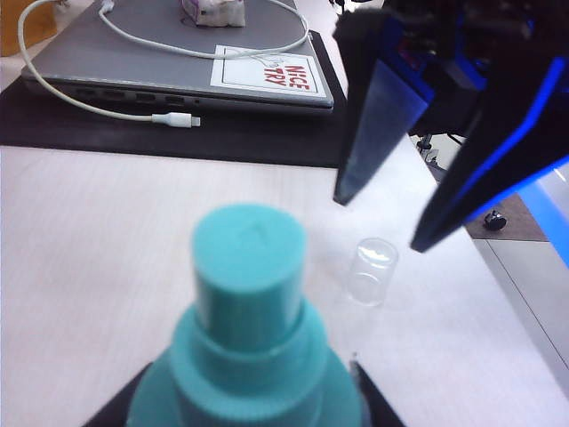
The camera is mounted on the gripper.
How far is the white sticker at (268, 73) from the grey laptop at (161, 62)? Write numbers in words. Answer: Eighty-five millimetres
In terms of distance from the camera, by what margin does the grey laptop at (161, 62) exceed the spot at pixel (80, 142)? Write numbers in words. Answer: Sixty-four millimetres
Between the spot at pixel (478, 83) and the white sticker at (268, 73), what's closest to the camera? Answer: The spot at pixel (478, 83)
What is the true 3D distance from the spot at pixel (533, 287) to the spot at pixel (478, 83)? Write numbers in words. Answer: One thousand one hundred ninety-eight millimetres
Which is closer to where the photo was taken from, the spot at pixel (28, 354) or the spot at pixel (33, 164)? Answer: The spot at pixel (28, 354)
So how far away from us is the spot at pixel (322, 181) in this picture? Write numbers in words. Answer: Two hundred sixty-four millimetres
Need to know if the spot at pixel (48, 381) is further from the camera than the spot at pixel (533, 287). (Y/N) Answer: N
